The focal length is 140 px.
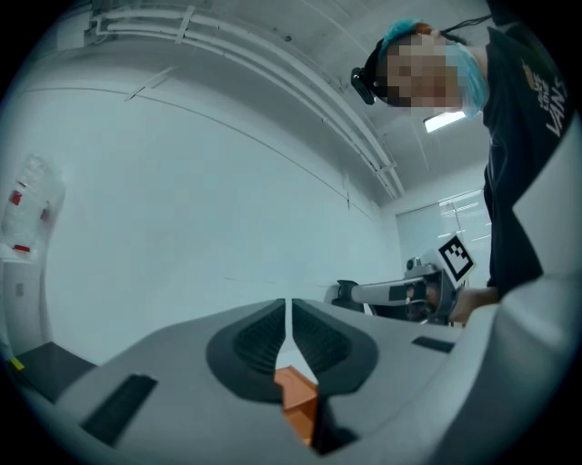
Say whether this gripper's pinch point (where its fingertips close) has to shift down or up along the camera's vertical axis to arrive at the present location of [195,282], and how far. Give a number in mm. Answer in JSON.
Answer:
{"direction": "down", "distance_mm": 206}

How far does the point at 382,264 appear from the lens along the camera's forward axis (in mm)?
2096

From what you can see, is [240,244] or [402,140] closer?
[240,244]

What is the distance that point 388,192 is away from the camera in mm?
2313

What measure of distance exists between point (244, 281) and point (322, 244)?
75.9cm

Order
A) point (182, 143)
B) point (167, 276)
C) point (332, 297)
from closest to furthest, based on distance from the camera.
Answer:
point (167, 276)
point (182, 143)
point (332, 297)

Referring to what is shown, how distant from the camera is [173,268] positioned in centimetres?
53.9

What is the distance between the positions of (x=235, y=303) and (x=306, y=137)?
1939mm

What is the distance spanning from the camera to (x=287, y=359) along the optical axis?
492 mm

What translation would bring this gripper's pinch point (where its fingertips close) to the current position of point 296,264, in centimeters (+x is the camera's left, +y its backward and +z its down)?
(-2.7, -89.0, 19.2)

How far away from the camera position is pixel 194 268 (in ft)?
1.973

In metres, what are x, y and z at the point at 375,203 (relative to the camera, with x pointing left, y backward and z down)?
(-1.756, -2.584, -0.587)

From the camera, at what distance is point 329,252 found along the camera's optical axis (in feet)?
4.161

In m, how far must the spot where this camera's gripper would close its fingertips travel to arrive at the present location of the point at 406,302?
0.155

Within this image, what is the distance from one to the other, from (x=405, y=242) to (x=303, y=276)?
233.5cm

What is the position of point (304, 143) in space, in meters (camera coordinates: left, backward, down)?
(-0.158, -1.499, -1.087)

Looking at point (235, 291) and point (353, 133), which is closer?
point (235, 291)

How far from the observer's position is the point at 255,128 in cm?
107.6

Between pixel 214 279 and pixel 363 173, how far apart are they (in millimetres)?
3134

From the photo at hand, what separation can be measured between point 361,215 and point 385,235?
101.0cm

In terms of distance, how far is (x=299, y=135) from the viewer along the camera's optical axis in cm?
148.9

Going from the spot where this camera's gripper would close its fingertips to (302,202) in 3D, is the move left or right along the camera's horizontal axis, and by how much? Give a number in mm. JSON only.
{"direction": "right", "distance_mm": 91}

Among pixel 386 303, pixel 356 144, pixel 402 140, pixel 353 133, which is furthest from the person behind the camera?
pixel 402 140

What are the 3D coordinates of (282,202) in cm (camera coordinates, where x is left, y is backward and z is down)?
(7.0, -106.0, -22.7)

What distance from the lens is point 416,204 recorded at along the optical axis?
2111mm

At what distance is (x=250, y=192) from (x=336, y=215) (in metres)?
0.983

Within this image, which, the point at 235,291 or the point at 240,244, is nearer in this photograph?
the point at 235,291
